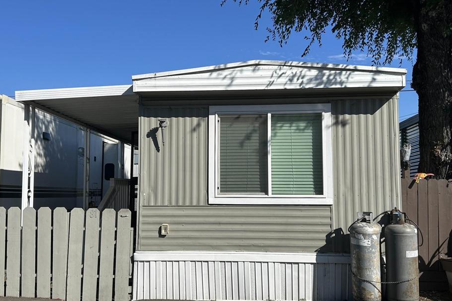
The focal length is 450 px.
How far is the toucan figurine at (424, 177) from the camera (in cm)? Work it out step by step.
Edge pixels: (415, 181), (433, 174)
Real size ≈ 26.8 cm
Size in the image = √((433 − 415)² + (181 − 174)²) = 19 px
Depth = focal length × real size / size in the image = 450 × 26.8 / 19 = 634.7 cm
